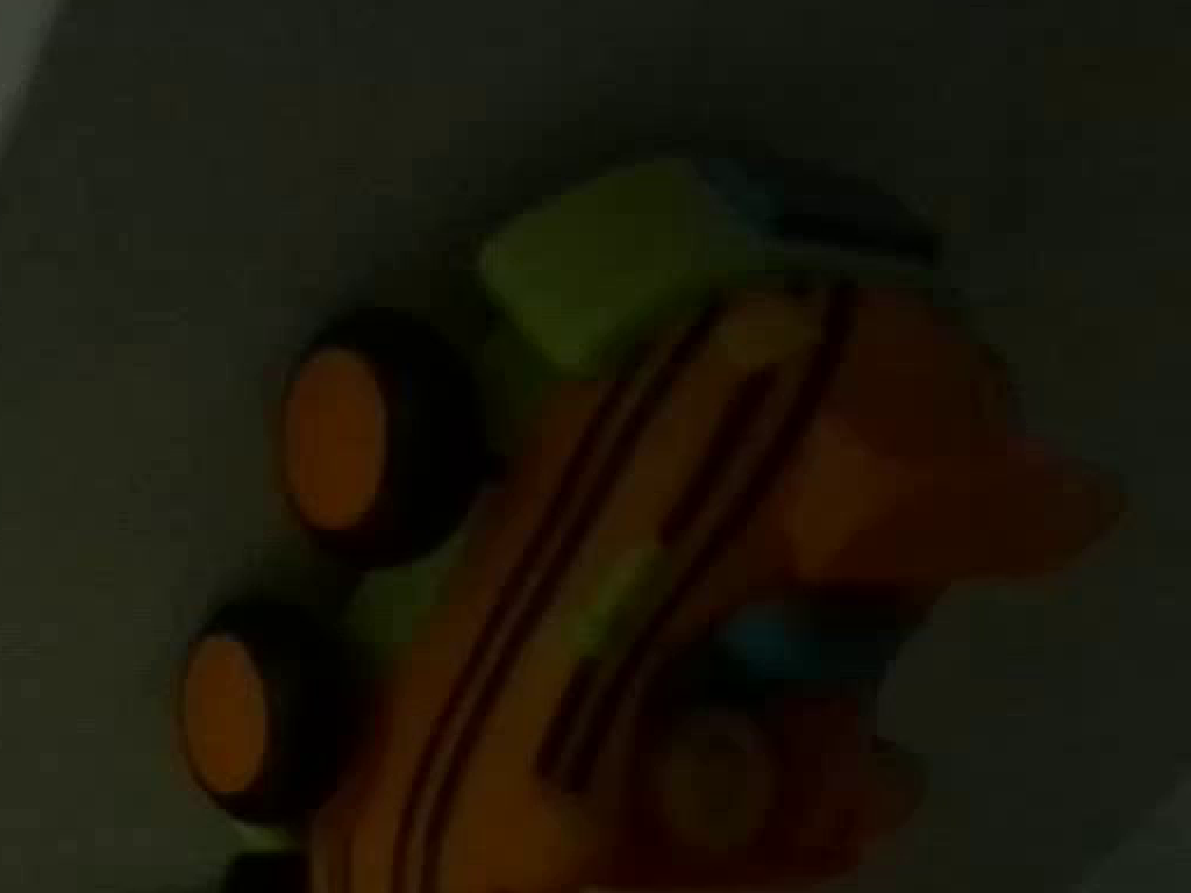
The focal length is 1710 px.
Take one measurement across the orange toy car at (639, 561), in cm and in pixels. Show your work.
Physical size ≈ 10.3 cm
Edges: (274, 825), (962, 330)
Size in pixels = √((962 − 274)² + (825 − 330)²) = 848 px
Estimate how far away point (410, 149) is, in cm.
18.3
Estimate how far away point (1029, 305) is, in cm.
26.9
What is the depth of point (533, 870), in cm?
19.8
